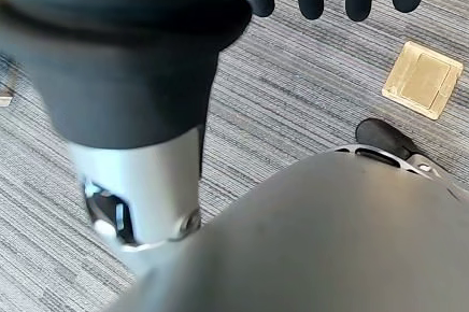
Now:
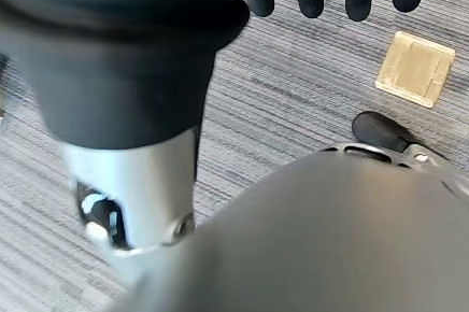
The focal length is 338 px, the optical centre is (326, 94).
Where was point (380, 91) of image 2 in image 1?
[385, 100]
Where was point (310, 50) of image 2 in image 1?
[319, 53]
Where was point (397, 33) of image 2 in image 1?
[406, 43]
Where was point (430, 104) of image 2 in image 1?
[435, 116]
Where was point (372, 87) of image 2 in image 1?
[378, 95]
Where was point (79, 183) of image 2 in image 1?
on the gripper
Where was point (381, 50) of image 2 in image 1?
[389, 58]
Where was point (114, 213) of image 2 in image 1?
on the gripper
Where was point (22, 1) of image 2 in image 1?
on the gripper
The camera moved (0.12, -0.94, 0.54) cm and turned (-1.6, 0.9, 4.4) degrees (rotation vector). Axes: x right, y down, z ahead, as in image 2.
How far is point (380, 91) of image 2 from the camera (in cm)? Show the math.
Same point in image 1: (385, 100)
Lens distortion: small
With the camera's turn undone = (385, 100) rotated by (1.6, -0.9, -4.4) degrees = (379, 86)
Disparity in y = 86 - 91 = -5 px, too small to triangulate
Estimated depth: about 57.2 cm
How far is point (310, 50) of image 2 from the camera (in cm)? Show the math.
Same point in image 1: (319, 53)
Lens distortion: small
With the camera's turn undone = (319, 53) rotated by (1.6, -0.9, -4.4) degrees = (310, 44)
Disparity in y = 44 - 50 = -6 px, too small to triangulate
Estimated depth: about 58.2 cm
